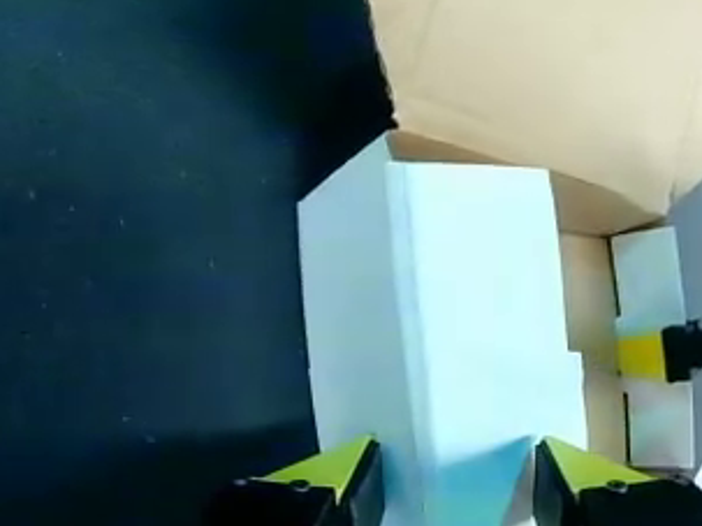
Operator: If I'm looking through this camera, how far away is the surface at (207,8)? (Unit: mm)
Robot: 123 millimetres
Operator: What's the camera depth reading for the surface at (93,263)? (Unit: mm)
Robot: 101 millimetres
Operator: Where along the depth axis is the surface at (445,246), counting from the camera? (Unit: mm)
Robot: 102 millimetres
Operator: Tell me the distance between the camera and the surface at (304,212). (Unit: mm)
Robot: 132 millimetres
